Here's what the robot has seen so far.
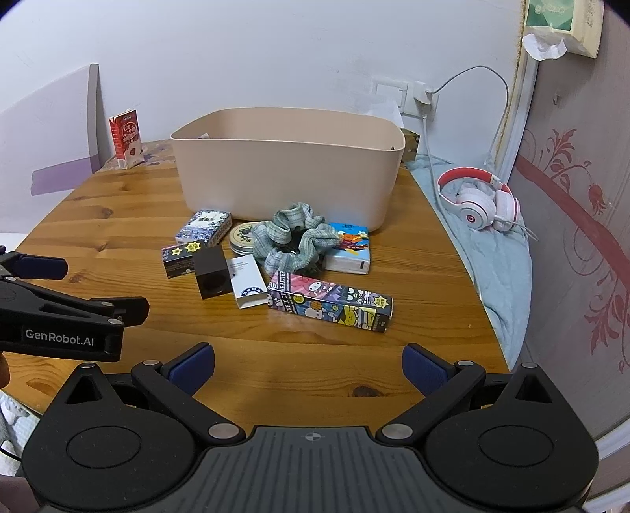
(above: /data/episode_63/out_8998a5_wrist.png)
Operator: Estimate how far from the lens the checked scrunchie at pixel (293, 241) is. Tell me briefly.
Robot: Roughly 30.7 centimetres.
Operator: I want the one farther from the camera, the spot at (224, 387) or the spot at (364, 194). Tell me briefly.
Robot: The more distant is the spot at (364, 194).
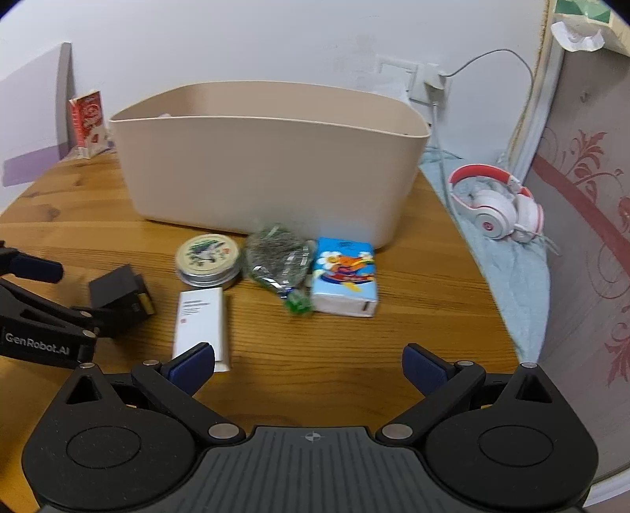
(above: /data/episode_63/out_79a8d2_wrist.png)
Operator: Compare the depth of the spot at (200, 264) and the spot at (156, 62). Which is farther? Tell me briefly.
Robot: The spot at (156, 62) sits farther back.
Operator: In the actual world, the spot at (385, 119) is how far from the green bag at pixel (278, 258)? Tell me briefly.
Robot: That's roughly 24.9 centimetres.
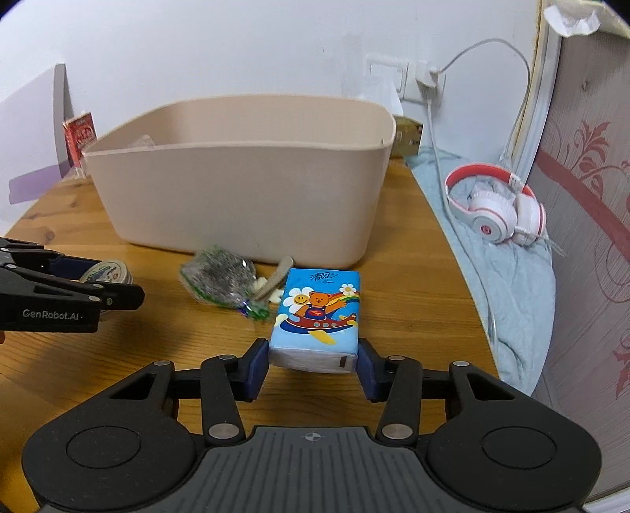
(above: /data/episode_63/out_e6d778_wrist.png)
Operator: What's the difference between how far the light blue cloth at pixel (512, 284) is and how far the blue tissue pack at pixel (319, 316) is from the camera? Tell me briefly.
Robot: Close to 26.0 centimetres.
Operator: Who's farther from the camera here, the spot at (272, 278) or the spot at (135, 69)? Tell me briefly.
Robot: The spot at (135, 69) is deeper.
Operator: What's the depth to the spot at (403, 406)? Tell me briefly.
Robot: I'd say 6.7 centimetres.
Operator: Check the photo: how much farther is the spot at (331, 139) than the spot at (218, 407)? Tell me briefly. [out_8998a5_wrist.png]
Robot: 26.5 centimetres behind.
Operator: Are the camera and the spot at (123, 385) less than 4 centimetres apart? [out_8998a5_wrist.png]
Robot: No
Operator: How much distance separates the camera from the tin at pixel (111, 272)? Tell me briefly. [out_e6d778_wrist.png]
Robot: Close to 19.9 centimetres.
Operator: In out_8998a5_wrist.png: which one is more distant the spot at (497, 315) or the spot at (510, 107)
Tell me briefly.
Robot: I'd go with the spot at (510, 107).
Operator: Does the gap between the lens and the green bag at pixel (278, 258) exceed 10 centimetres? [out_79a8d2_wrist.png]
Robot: Yes
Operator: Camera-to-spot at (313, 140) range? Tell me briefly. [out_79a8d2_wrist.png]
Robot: It's 18.8 centimetres away.
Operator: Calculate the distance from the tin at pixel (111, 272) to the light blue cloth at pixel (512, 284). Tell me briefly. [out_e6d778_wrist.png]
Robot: The distance is about 54.0 centimetres.
